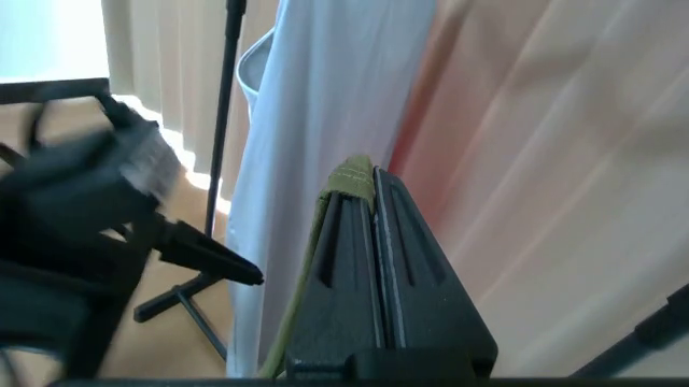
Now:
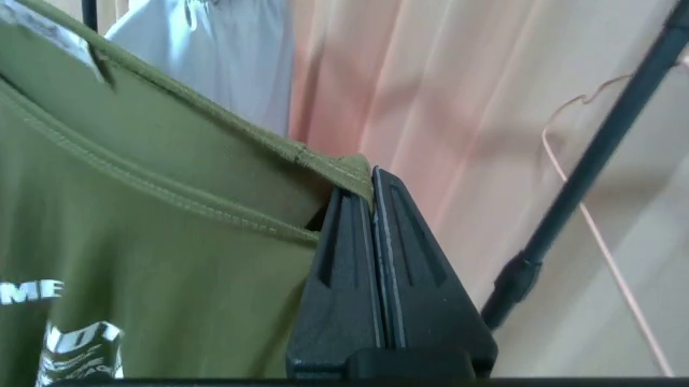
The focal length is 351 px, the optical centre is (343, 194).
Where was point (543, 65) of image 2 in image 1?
out of view
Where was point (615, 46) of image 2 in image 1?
out of view
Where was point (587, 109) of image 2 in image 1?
out of view
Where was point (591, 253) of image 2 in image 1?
out of view
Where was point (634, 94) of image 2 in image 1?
out of view
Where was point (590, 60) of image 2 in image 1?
out of view
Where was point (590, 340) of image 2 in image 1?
out of view
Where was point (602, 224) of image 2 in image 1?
out of view
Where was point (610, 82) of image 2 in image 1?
out of view
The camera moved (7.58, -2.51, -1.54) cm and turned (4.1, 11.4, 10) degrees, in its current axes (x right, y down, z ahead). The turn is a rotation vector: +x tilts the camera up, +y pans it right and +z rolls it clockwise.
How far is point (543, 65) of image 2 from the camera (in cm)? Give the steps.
In image 1: out of view, so can't triangulate
Depth: about 42.1 cm
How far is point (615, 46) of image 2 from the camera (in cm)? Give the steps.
In image 1: out of view, so can't triangulate
Depth: about 39.0 cm
